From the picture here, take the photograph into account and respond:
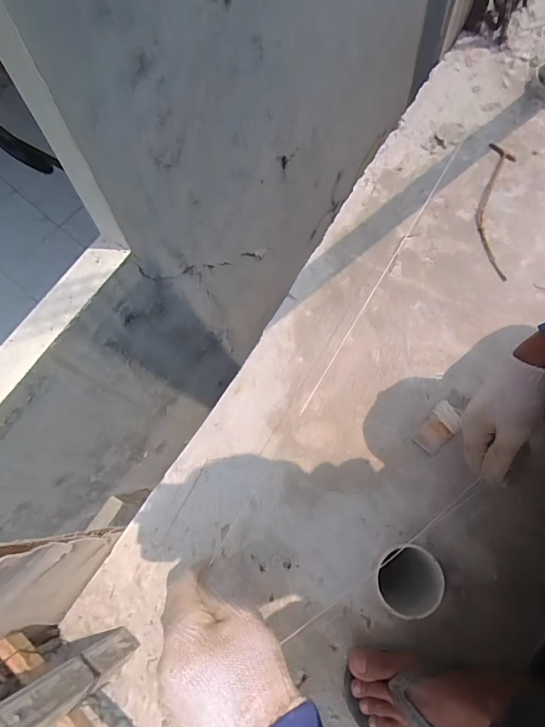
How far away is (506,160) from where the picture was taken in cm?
74.2

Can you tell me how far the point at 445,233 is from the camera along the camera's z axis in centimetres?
71.3

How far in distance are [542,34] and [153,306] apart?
134.3cm

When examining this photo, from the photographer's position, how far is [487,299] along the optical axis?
2.162 feet

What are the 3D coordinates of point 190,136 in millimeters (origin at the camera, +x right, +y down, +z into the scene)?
(-238, -677, 1341)

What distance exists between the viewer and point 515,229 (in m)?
0.694

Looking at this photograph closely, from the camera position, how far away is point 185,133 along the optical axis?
1315 millimetres

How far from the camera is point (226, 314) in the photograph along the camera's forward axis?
2183 mm

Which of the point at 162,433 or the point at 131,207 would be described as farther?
the point at 162,433

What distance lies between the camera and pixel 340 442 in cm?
61.9

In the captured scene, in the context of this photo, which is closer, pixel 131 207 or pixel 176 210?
pixel 131 207

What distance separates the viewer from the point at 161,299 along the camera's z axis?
1.663 meters

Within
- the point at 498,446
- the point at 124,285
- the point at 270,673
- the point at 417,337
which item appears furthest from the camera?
the point at 124,285

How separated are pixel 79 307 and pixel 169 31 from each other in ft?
2.432

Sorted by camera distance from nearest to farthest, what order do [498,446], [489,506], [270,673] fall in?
1. [270,673]
2. [498,446]
3. [489,506]

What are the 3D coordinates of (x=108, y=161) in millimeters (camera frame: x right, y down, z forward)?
(-401, -500, 1135)

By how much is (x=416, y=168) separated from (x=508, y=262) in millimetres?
239

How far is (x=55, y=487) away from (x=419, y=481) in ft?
4.784

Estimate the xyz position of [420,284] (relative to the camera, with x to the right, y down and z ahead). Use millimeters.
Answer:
(243, -128, 686)

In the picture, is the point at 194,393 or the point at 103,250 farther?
the point at 194,393

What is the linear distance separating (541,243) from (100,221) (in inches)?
44.51

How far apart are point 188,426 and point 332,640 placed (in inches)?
74.07

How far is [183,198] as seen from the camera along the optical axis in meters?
1.480
